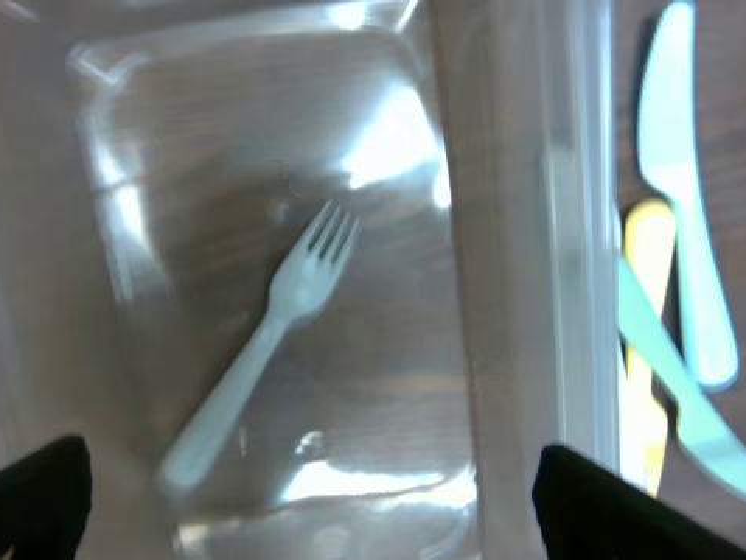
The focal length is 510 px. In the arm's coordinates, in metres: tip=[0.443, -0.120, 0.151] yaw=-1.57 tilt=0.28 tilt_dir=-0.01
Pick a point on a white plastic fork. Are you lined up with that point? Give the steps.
White plastic fork: at (305, 280)
Going straight down, the gripper lands at: (312, 295)
Offset right in the picture ~ -0.003 m
Offset up in the picture ~ 0.007 m
Picture right, in the arm's axes = (cos(yaw), sin(yaw)) = (cos(-1.57), sin(-1.57)) = (0.001, -1.000)
Picture up, in the arm's axes = (-sin(yaw), cos(yaw)) = (1.000, 0.001)
Move = offset right * picture right + offset up * picture up = -0.003 * (0.001, -1.000) + 0.007 * (1.000, 0.001) = (0.007, 0.003) m
Target = tip + move = (0.443, -0.120) + (0.007, 0.003) = (0.450, -0.117) m
Length of the move = sqrt(0.007**2 + 0.003**2) = 0.008 m
Lined up (within 0.02 m)? 0.008 < 0.02, so yes
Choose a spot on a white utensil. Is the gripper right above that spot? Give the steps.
White utensil: at (667, 137)
Going straight down, the gripper lands at: (312, 295)
Offset right in the picture ~ 0.158 m
Offset up in the picture ~ 0.075 m
Picture right, in the arm's axes = (cos(yaw), sin(yaw)) = (cos(-1.57), sin(-1.57)) = (0.001, -1.000)
Picture up, in the arm's axes = (-sin(yaw), cos(yaw)) = (1.000, 0.001)
Move = offset right * picture right + offset up * picture up = 0.158 * (0.001, -1.000) + 0.075 * (1.000, 0.001) = (0.075, -0.158) m
Target = tip + move = (0.443, -0.120) + (0.075, -0.158) = (0.518, -0.278) m
Length of the move = sqrt(0.075**2 + (-0.158)**2) = 0.175 m
Lined up (within 0.02 m)? 0.175 >= 0.02, so no
